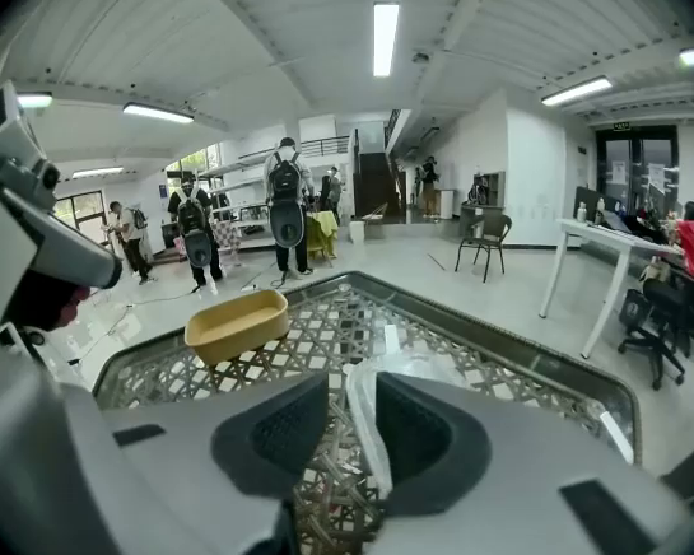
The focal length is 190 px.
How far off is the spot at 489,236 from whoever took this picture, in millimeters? 1930 millimeters
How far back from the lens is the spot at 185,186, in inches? 75.3 inches
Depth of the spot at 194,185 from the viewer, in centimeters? 195.1 centimeters
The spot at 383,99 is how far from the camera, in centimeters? 284.5 centimeters
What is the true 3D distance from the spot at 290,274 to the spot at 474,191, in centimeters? 344.8 centimeters
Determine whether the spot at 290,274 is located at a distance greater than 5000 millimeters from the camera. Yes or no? no
